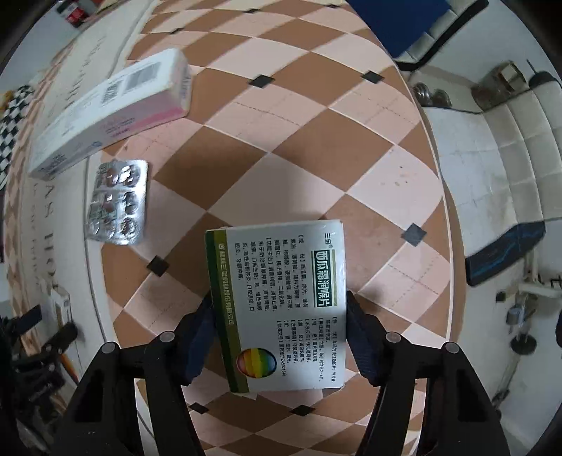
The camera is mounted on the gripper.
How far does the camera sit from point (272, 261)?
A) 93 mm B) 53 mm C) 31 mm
A) 93 mm
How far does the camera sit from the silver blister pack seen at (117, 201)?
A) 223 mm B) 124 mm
B) 124 mm
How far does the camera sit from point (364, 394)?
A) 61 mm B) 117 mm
B) 117 mm
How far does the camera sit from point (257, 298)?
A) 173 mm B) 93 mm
B) 93 mm
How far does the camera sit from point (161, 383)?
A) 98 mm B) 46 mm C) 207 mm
B) 46 mm
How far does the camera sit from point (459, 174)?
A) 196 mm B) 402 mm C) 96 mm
B) 402 mm
